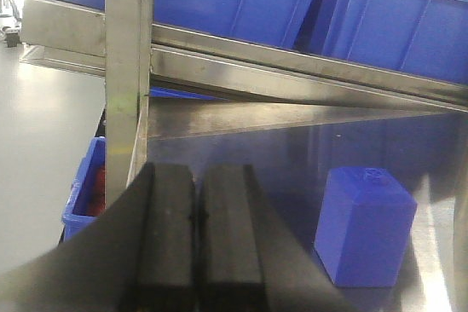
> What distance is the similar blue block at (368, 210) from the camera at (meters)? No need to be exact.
Roughly 0.28 meters from the viewpoint.
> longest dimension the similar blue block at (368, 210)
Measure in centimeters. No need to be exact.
It's about 8 centimeters long.
